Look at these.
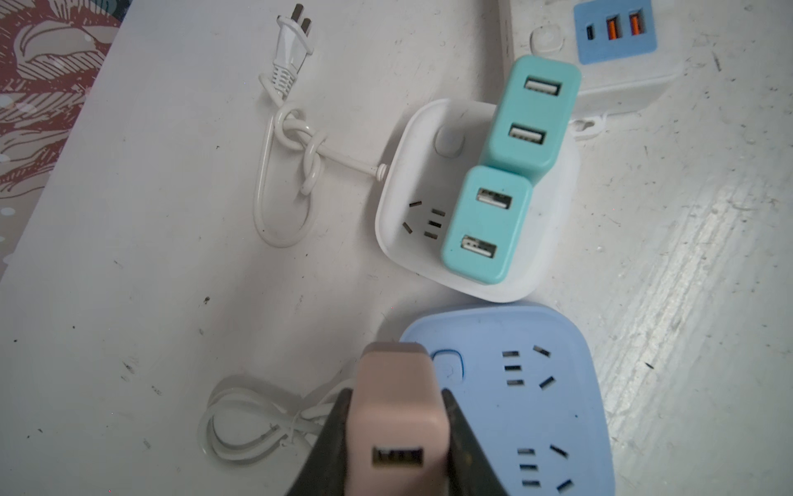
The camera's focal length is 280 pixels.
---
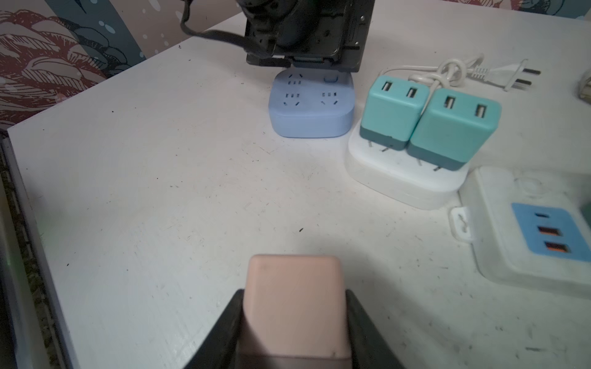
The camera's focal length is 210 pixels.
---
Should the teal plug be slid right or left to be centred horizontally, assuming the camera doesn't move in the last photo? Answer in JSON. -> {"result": "left"}
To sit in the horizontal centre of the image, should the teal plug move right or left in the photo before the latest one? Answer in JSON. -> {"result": "left"}
